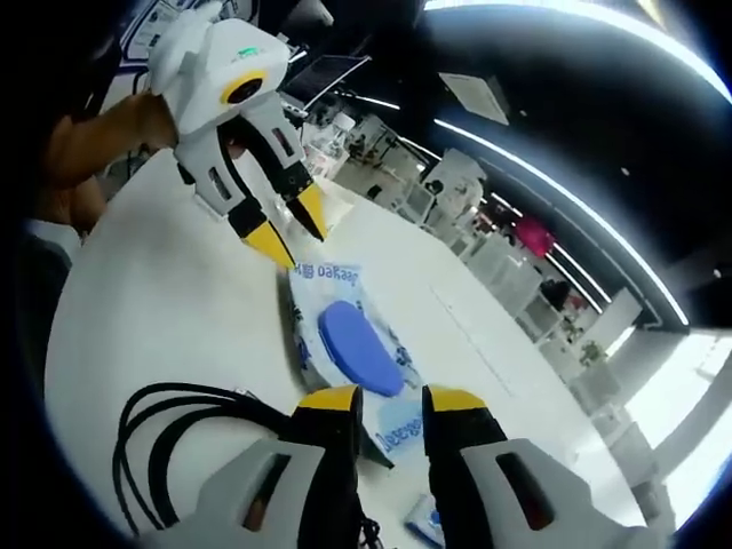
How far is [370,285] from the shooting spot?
36.2 centimetres

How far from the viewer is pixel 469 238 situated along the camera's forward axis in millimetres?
3882

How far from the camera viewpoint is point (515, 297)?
141.0 centimetres

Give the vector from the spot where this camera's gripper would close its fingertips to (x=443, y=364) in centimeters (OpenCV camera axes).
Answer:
(6.2, 6.4, 19.2)

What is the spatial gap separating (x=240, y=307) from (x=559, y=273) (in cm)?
563.3

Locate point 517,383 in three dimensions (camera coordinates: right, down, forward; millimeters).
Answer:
(268, 223, 432)

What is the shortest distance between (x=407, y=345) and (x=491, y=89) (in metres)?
3.417

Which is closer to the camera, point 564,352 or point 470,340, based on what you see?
point 470,340

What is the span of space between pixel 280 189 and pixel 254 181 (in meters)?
0.285

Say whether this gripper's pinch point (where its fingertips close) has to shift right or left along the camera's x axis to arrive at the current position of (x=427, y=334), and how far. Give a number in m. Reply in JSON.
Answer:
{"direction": "right", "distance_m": 0.043}

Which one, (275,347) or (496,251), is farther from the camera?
(496,251)

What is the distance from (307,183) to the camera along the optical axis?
0.559 ft

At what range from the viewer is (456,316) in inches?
19.63

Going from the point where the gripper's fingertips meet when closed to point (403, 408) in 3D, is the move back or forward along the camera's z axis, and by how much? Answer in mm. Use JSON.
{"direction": "forward", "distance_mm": 62}

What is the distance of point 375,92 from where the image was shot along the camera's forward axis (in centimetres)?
427.8

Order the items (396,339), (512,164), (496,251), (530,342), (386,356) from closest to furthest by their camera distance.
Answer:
(386,356) → (396,339) → (530,342) → (496,251) → (512,164)

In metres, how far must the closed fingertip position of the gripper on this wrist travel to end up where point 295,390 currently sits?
0.092

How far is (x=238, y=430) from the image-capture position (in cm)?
10.5

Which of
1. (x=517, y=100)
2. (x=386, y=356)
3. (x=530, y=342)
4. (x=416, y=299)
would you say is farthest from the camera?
(x=517, y=100)

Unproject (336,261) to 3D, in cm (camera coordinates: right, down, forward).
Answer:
(-8.0, -2.6, 35.2)

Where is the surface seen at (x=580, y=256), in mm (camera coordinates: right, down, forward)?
(4105, -478, 4088)

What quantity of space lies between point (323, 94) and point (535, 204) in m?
5.089

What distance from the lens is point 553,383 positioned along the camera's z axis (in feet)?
2.030

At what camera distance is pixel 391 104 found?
4.420 metres

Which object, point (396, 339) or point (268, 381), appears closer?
point (268, 381)

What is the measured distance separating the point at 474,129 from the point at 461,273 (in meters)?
4.400

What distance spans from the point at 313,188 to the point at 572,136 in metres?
3.402
